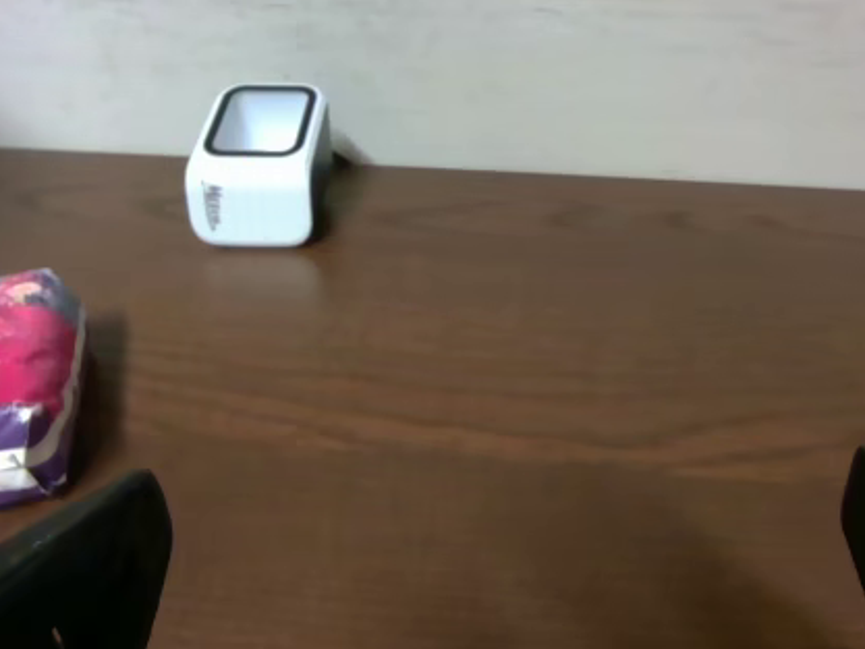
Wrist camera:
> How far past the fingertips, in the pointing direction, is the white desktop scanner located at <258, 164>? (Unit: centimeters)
38.0 cm along the approach axis.
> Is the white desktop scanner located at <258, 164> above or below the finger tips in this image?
In the image, the white desktop scanner located at <258, 164> is above the finger tips.
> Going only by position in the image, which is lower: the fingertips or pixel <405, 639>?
In the image, pixel <405, 639> appears lower than the fingertips.
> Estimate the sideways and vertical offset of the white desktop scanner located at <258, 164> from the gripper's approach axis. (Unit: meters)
It's 0.162 m left and 0.052 m down.
